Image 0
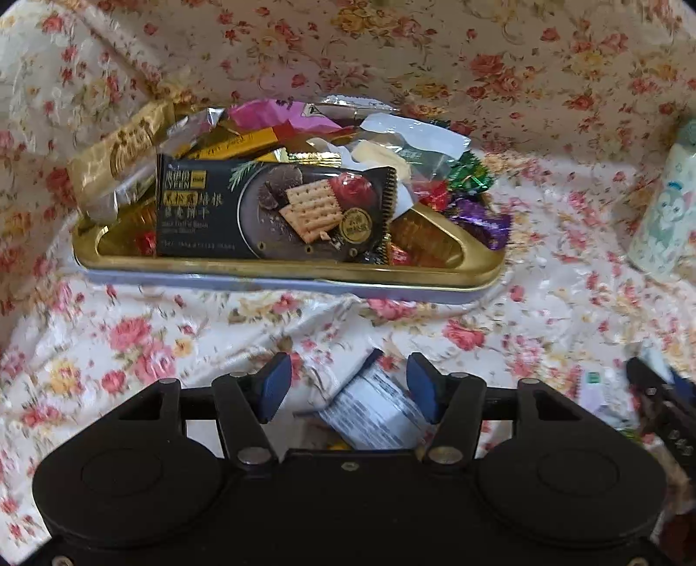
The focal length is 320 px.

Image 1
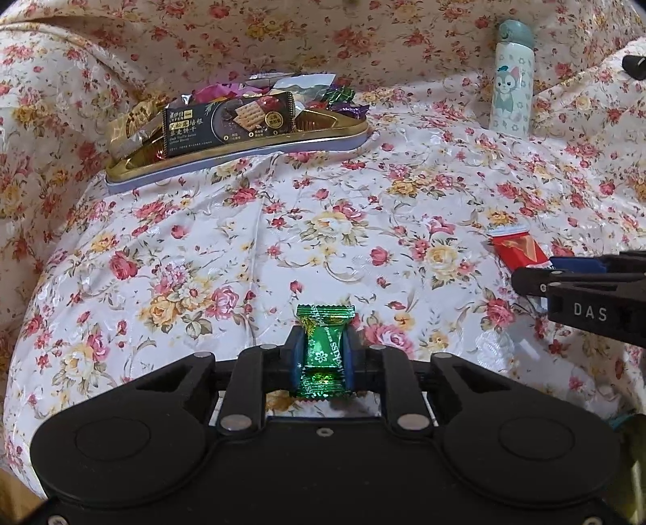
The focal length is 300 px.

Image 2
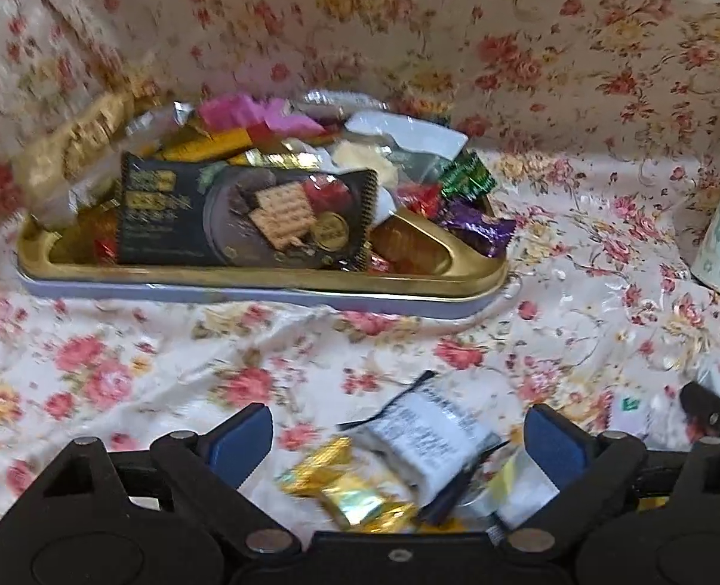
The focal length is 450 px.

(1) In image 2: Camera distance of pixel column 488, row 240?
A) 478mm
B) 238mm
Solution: B
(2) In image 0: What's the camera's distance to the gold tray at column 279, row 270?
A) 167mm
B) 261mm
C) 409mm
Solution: A
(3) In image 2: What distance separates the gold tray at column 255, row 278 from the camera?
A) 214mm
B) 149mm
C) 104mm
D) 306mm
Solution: A
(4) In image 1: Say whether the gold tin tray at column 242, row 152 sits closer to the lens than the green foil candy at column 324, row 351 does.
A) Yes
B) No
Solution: B
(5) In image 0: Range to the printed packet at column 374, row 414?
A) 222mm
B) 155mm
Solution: B
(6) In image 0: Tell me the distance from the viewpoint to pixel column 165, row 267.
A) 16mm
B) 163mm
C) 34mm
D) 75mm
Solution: B
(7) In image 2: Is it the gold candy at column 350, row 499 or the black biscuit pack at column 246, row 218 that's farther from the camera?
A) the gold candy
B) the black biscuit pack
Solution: B
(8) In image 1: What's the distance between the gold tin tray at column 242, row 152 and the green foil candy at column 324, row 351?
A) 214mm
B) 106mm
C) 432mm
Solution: A
